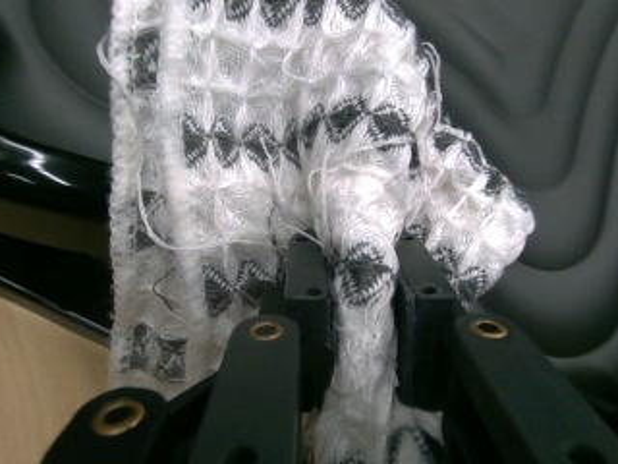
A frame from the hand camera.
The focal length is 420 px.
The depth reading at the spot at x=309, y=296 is 0.078 m.
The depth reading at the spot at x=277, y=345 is 0.067 m.
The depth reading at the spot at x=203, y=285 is 0.102 m.
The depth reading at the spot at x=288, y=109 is 0.103 m.
